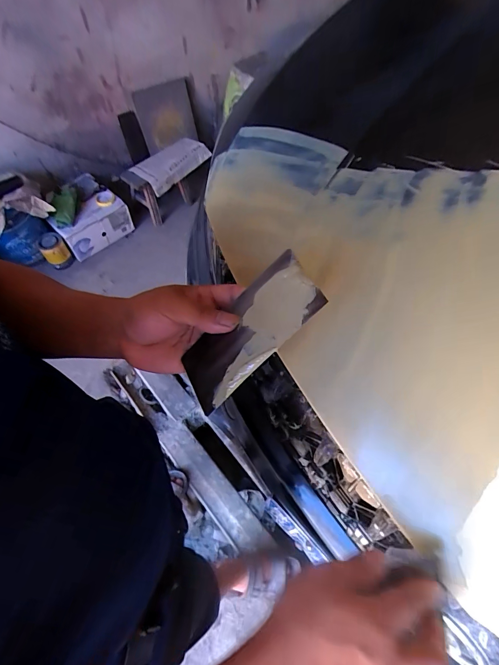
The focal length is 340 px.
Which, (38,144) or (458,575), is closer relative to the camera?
(458,575)

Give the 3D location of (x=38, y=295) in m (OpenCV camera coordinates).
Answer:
(-0.209, -0.036, 0.337)

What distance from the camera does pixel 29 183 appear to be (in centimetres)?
143.0

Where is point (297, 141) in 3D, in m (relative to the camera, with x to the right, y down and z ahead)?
(0.067, -0.267, 0.475)

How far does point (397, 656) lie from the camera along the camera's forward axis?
0.232 meters

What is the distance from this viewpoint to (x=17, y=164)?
4.776ft

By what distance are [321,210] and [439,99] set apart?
27.4cm

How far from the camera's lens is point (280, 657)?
21.4cm

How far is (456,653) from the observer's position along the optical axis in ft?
1.161

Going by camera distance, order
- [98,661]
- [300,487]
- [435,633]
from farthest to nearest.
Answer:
1. [300,487]
2. [98,661]
3. [435,633]

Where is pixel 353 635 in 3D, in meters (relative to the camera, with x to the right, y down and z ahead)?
(0.069, 0.201, 0.226)

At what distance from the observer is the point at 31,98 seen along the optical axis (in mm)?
1350

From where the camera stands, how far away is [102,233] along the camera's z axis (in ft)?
5.258

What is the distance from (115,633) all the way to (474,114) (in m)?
0.827

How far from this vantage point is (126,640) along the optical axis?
12.76 inches

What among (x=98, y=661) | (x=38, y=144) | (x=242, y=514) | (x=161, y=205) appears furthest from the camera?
(x=161, y=205)

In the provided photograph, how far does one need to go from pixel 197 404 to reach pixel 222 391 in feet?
3.540

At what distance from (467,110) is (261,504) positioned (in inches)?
51.68

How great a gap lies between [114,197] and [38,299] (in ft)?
4.835

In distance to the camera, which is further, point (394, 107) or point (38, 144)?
point (38, 144)

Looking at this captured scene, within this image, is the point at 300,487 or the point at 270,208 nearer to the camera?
the point at 270,208

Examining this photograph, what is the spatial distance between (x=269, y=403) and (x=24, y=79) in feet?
5.182

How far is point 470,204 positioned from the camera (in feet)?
1.248
